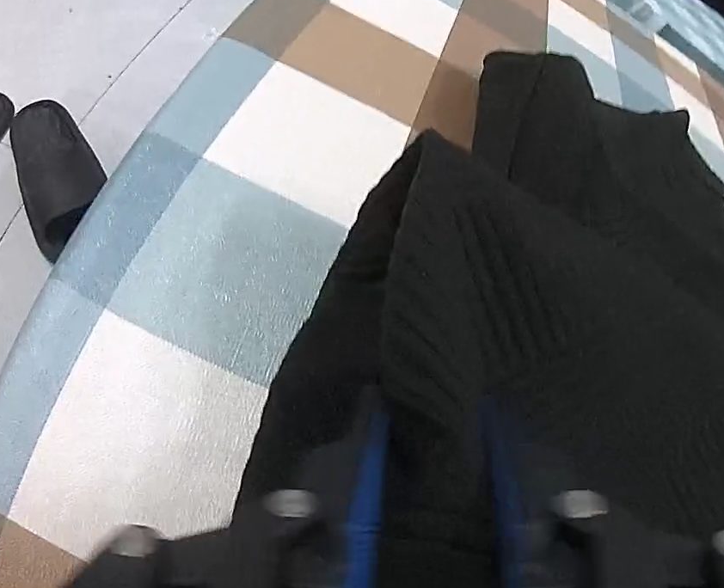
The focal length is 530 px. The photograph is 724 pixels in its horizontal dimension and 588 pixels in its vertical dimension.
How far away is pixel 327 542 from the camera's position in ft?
0.247

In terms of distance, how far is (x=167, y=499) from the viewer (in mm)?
143

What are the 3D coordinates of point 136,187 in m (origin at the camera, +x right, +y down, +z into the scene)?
(-0.085, -0.038, 0.184)

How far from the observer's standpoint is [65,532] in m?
0.126

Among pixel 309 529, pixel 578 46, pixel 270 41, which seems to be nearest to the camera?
pixel 309 529

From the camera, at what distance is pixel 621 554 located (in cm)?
6.3

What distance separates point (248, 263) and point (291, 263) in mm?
17

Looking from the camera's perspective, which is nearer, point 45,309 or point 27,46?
point 45,309

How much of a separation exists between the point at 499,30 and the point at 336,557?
36.6 centimetres

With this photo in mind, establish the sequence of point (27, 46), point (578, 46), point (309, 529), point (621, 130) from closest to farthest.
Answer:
point (309, 529), point (621, 130), point (578, 46), point (27, 46)

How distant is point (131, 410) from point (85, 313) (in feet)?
0.116

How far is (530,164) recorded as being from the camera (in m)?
0.237

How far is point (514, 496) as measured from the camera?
8.2 cm

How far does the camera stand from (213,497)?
0.148 m

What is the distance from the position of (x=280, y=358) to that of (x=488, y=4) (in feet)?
1.069

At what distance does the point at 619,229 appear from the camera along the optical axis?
0.253m

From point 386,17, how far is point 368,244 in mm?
208

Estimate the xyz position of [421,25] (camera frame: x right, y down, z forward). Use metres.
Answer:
(0.034, -0.170, 0.305)

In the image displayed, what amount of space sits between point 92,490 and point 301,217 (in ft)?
0.414

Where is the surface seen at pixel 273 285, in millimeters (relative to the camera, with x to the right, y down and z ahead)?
(-32, -3, 189)

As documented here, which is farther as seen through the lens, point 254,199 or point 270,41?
point 270,41

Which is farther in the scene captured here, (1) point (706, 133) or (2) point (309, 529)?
(1) point (706, 133)

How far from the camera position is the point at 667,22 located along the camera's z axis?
3.099ft
